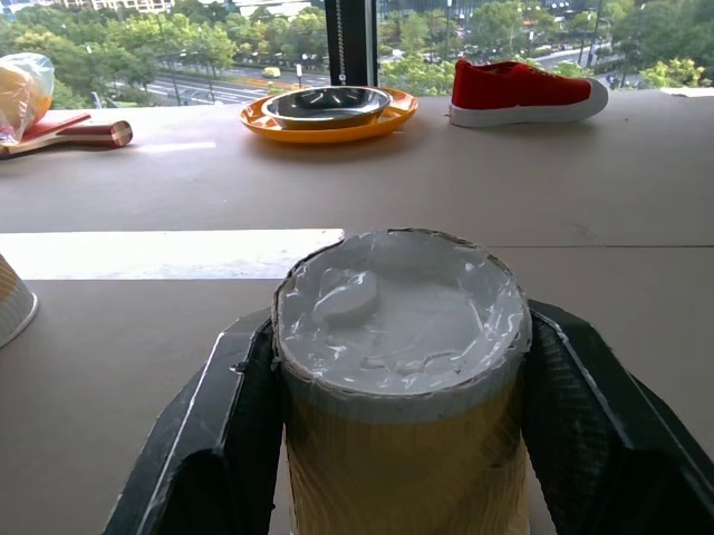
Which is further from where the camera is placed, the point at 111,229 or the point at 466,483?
the point at 111,229

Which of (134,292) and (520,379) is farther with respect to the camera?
(134,292)

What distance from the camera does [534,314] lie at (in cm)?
8.3

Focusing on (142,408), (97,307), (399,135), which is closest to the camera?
(142,408)

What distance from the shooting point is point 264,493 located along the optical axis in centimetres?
7.4

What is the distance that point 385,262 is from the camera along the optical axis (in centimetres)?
9.9

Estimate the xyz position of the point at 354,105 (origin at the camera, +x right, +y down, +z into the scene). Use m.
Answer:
(0.007, -0.186, 0.511)

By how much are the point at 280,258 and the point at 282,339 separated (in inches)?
7.26

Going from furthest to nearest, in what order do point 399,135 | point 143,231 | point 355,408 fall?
point 399,135
point 143,231
point 355,408

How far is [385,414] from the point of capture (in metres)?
0.07

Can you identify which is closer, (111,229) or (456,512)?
(456,512)

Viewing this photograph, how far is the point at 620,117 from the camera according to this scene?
0.43 meters

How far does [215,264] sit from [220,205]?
8.5 cm

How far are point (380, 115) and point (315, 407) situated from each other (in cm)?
43.8

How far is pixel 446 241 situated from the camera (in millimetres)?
101

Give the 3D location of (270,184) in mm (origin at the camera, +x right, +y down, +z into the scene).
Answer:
(-62, -67, 357)

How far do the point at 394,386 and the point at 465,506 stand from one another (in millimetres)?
30

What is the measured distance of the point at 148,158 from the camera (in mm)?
447

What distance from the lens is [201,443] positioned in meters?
0.06

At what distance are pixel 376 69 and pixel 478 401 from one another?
2.593 feet

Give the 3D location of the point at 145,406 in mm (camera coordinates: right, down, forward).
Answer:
(-78, 53, 173)

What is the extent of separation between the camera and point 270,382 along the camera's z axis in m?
0.08

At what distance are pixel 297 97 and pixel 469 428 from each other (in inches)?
20.32
